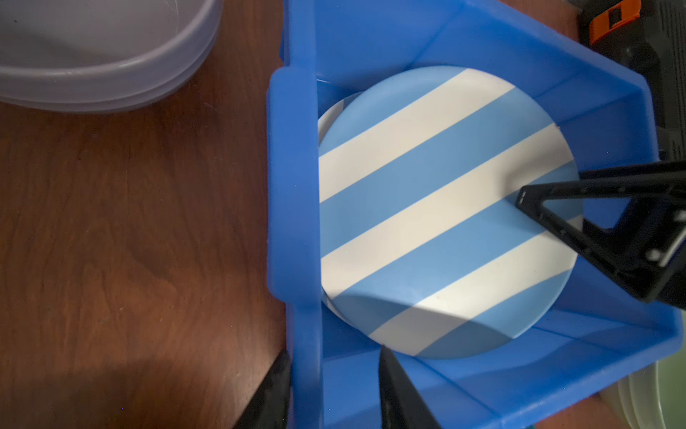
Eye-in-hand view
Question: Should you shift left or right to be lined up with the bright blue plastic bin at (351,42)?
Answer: In this image, the bright blue plastic bin at (351,42) sits on the gripper's right.

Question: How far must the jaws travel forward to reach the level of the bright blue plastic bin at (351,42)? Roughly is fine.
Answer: To be level with the bright blue plastic bin at (351,42), the gripper must still advance 6 inches.

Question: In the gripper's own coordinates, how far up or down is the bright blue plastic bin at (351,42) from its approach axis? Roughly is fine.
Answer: For the arm to point straight at the bright blue plastic bin at (351,42), its up/down shift in the end effector's frame is 5 inches up.

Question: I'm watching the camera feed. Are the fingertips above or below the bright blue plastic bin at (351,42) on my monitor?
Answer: The fingertips appear below the bright blue plastic bin at (351,42) in the photo.

